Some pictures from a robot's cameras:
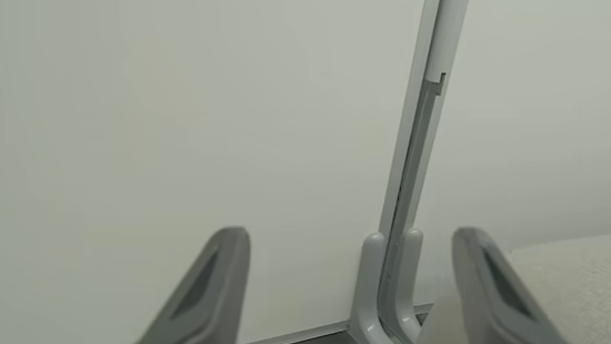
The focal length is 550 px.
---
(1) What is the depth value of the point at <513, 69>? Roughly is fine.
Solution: 841 millimeters
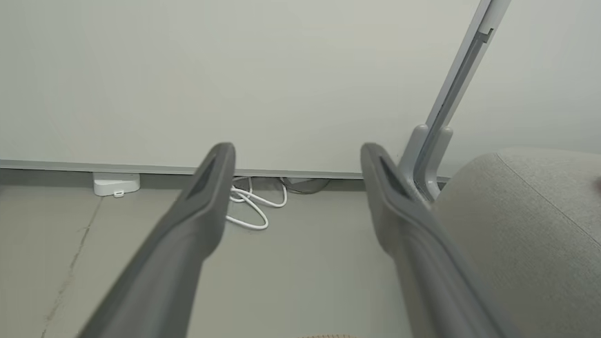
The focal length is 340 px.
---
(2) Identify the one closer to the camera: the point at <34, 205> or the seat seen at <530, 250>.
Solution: The seat seen at <530, 250>
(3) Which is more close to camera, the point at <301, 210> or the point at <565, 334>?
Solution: The point at <565, 334>
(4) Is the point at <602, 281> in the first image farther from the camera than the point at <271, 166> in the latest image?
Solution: No
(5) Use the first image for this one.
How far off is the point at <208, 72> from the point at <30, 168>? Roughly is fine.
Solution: 211 millimeters
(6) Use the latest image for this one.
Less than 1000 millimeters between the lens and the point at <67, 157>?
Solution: Yes
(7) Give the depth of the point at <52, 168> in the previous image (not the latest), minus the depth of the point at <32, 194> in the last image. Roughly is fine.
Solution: -101 millimeters
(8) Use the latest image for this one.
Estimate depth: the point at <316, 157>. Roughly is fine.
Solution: 827 millimeters
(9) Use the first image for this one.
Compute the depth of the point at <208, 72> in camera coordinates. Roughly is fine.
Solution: 640 millimeters
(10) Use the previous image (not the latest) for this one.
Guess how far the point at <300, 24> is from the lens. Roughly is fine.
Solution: 668 millimeters
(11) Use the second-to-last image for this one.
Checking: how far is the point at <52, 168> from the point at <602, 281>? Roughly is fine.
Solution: 587 millimeters
